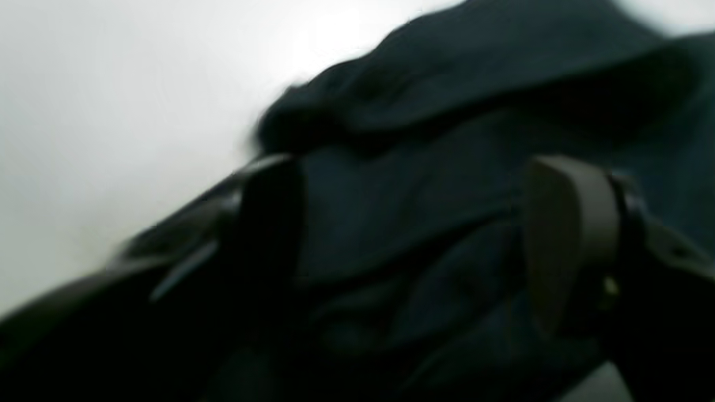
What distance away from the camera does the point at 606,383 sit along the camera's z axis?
0.164m

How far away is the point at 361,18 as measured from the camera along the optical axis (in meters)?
0.223

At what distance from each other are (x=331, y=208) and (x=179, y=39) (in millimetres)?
125

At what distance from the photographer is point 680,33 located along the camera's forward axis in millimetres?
219

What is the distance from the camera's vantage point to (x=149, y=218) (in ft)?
0.659

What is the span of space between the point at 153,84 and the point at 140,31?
0.098 feet

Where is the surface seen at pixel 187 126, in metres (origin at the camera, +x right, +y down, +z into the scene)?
(-0.077, -0.034, 0.211)

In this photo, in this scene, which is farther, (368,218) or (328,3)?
(328,3)

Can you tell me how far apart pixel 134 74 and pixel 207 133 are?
4.7 cm

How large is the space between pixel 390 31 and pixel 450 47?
0.162 feet

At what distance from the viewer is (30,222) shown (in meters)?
0.203

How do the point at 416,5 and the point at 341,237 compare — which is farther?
the point at 416,5

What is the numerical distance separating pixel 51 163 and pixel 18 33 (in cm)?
7.1

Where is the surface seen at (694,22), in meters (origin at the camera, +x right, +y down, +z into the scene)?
(0.191, -0.102, 0.220)

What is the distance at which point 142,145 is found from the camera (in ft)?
0.689

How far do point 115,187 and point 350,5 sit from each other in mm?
141

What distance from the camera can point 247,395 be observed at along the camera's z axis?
153 millimetres

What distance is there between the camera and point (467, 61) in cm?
17.9

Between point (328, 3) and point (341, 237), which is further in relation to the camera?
point (328, 3)

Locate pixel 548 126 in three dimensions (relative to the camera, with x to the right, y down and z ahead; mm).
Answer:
(80, -31, 171)

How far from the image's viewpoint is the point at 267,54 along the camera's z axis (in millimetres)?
219
